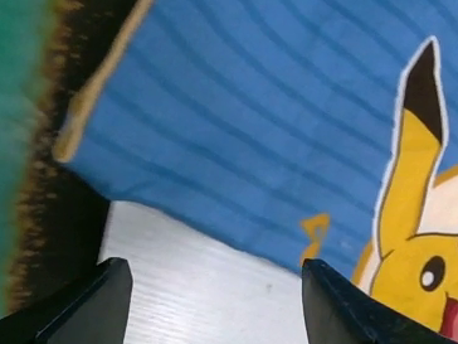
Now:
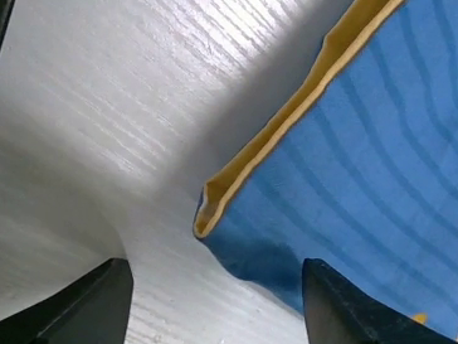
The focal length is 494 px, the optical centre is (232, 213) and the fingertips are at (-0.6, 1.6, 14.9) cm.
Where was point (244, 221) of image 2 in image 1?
[106, 139]
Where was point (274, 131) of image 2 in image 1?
[122, 42]
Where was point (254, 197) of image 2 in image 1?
[111, 112]
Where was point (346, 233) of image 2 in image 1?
[224, 140]
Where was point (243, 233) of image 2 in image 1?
[108, 152]
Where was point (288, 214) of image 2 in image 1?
[154, 127]
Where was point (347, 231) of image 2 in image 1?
[225, 137]
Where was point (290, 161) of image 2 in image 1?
[140, 70]
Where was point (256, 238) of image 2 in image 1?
[123, 156]
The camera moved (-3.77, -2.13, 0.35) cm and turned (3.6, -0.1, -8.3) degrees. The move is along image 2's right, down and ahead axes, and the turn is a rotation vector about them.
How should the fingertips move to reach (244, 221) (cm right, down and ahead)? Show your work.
Match in image 1: (106, 139)
Lens distortion: small
Corrected for the turn = (106, 139) rotated by (-3.6, 0.1, 8.3) degrees = (118, 153)
Disparity in x = 118 - 244 = -126 px
Pixels from centre = 118 - 232 = -114 px
Depth = (focal length * move right - pixels from centre * move ahead) / disparity = (494 * (-3.77) - (-114) * 0.35) / (-126) = (-1862.38 - (-39.9)) / (-126) = -1822.48 / (-126) = 14.5 cm
Right of the camera = (x - centre x) * depth / focal length = (244 - 232) * 14.5 / 494 = 0.4 cm
Down from the camera = (y - centre y) * depth / focal length = (221 - 213) * 14.5 / 494 = 0.2 cm
Offset = (right, down, depth) - fingertips = (0.4, 0.2, 14.5) - (-0.6, 1.6, 14.9) = (1.0, -1.4, -0.4) cm
Between the fingers? maybe
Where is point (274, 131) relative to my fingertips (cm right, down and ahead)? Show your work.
Match in image 1: (122, 42)
Lens distortion: small
Corrected for the turn = (122, 42) rotated by (-3.6, 0.1, 8.3) degrees = (148, 62)
Disparity in x = 148 - 274 = -126 px
Pixels from centre = 148 - 232 = -84 px
Depth = (focal length * move right - pixels from centre * move ahead) / disparity = (494 * (-3.77) - (-84) * 0.35) / (-126) = (-1862.38 - (-29.4)) / (-126) = -1832.98 / (-126) = 14.5 cm
Right of the camera = (x - centre x) * depth / focal length = (274 - 232) * 14.5 / 494 = 1.2 cm
Down from the camera = (y - centre y) * depth / focal length = (131 - 213) * 14.5 / 494 = -2.4 cm
Offset = (right, down, depth) - fingertips = (1.2, -2.4, 14.5) - (-0.6, 1.6, 14.9) = (1.8, -4.0, -0.4) cm
Between the fingers? no
